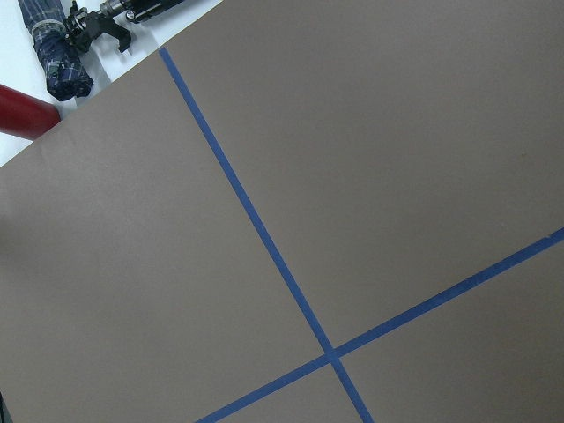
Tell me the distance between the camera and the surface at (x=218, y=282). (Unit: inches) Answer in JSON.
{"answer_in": 17.9}
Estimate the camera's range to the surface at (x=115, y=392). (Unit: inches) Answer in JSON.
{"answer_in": 18.9}
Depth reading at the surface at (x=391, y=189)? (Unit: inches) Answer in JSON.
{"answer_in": 16.4}
